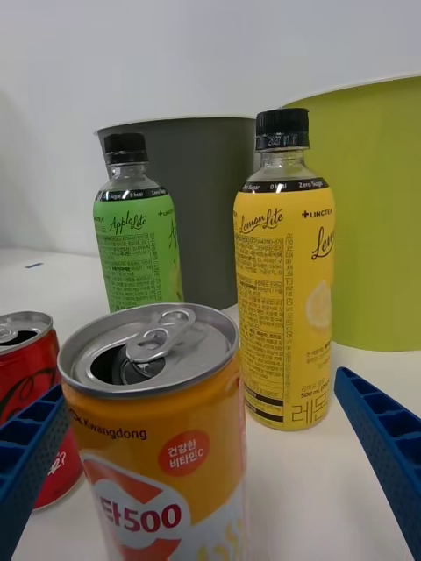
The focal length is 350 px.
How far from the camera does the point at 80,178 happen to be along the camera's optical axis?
2.410ft

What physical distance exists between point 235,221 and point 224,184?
0.192 metres

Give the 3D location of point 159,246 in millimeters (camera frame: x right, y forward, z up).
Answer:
(-38, 263, 26)

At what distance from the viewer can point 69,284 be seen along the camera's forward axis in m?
0.606

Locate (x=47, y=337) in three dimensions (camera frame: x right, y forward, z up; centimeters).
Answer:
(-8.8, 18.6, -3.0)

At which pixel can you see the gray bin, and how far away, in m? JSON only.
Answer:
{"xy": [205, 210], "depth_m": 0.392}

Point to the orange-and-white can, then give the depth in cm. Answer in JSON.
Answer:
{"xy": [161, 438], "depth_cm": 8.1}

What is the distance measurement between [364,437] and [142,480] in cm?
7.9

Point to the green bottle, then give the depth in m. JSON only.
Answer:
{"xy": [139, 238], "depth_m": 0.255}

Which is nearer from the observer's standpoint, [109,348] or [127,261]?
[109,348]

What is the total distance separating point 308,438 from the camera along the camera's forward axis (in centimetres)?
23.4

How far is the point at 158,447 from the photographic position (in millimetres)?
82

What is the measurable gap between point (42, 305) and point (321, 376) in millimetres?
440

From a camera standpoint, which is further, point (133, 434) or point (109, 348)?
point (109, 348)

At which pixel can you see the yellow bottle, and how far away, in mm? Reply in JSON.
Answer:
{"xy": [285, 272], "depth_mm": 201}

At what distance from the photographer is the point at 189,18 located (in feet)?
1.627

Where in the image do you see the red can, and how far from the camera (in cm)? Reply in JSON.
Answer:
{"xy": [25, 394], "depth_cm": 17.5}

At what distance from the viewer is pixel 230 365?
9.2 centimetres

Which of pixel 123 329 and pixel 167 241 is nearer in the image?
pixel 123 329

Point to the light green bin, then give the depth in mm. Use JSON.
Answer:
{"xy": [372, 219], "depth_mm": 288}

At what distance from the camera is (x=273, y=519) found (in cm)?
18.2

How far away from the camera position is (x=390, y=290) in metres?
0.308

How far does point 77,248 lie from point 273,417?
703 millimetres
